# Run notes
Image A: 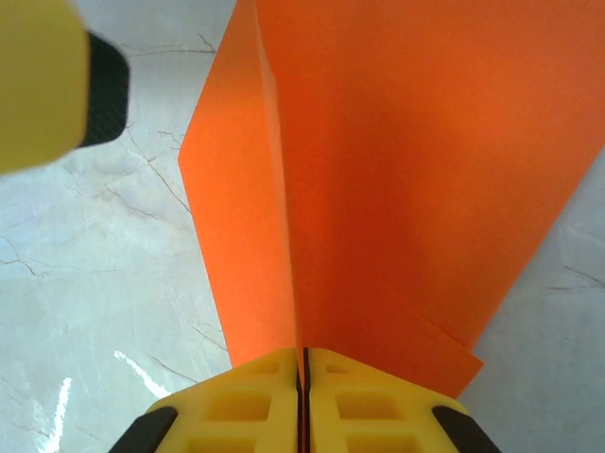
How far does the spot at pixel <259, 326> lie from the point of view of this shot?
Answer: 10.5 centimetres or so.
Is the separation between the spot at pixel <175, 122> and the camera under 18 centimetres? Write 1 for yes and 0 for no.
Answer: 1
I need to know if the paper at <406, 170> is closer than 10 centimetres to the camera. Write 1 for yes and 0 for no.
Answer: 1
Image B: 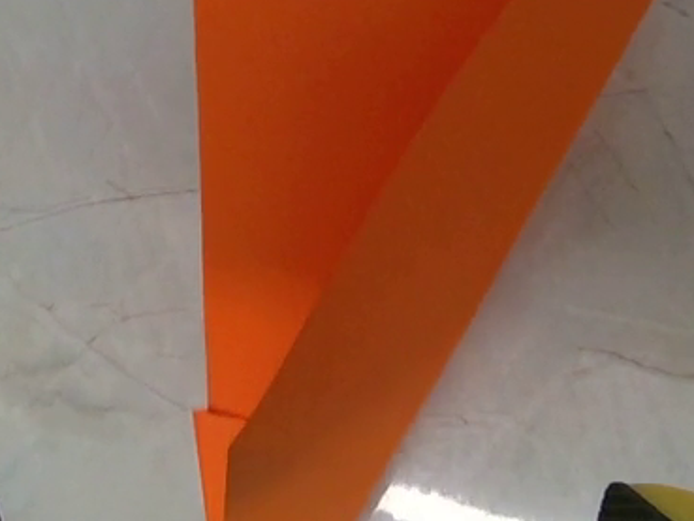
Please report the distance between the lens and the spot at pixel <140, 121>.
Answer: Approximately 16.6 centimetres.
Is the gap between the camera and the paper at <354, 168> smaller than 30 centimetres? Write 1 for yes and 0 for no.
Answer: 1
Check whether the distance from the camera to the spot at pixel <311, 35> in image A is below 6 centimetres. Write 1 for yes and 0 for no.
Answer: 0
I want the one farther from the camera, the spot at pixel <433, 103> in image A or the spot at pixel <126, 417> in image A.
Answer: The spot at pixel <126, 417> in image A is farther.
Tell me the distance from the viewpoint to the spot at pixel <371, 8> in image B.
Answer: It's 13.9 centimetres away.
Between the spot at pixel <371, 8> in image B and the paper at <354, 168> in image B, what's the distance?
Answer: Just about 3.0 centimetres.
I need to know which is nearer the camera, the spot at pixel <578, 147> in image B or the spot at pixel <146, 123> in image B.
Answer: That would be the spot at pixel <578, 147> in image B.
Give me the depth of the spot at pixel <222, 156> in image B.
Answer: About 15.6 centimetres.
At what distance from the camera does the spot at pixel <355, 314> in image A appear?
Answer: Estimated at 9.3 centimetres.
